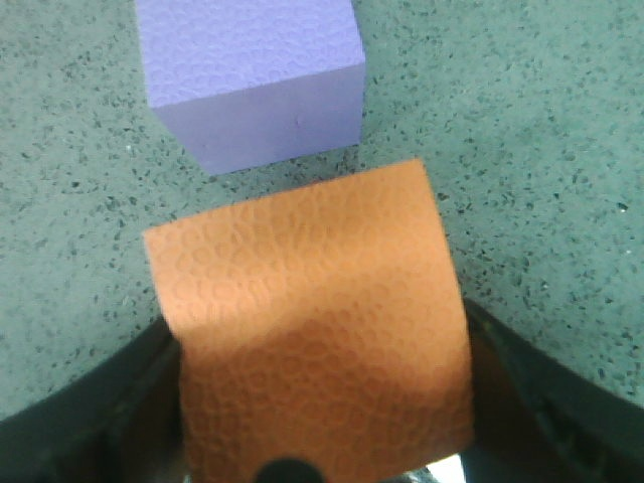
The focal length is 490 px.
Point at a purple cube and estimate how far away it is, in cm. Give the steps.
Location: (256, 81)
Edge pixels: (147, 87), (363, 87)
Apparent size = 363 - 147 = 216 px
Physical size ≈ 6.2 cm
Depth = focal length · physical size / apparent size = 490 · 6.2 / 216 = 14.1 cm
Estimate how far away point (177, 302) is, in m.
0.09
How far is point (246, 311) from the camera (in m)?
0.09
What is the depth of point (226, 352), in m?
0.09
